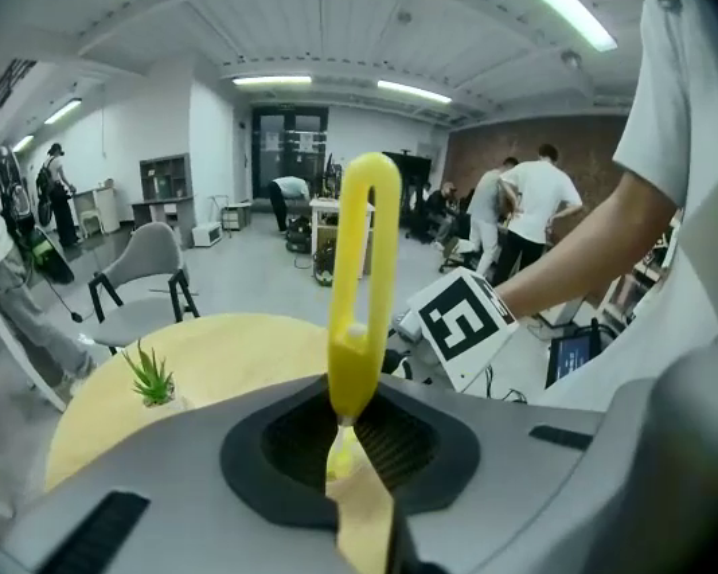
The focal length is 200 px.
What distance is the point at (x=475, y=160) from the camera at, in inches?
~142.2 inches
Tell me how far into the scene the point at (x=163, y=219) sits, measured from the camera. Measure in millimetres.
~1991 millimetres
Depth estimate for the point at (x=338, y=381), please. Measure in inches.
~3.3 inches
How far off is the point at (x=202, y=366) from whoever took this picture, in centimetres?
~27.8 centimetres
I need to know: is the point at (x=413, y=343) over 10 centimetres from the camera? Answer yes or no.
yes
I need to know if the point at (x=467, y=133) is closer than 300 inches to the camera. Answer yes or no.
yes
